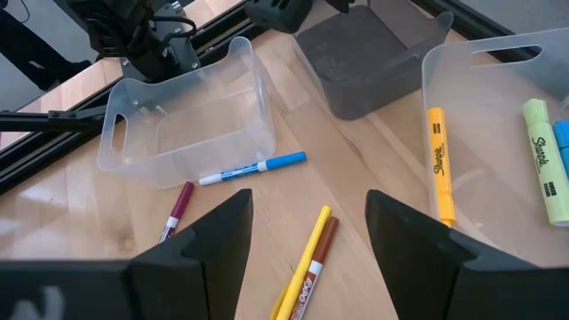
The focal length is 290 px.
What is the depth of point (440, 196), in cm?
26.1
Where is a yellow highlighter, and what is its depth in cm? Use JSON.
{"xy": [437, 125], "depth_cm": 29.0}
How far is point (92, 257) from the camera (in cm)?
36.3
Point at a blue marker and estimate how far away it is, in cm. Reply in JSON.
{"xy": [281, 161], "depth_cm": 33.6}
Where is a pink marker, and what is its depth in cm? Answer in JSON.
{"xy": [182, 201], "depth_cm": 35.1}
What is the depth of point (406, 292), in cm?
7.9
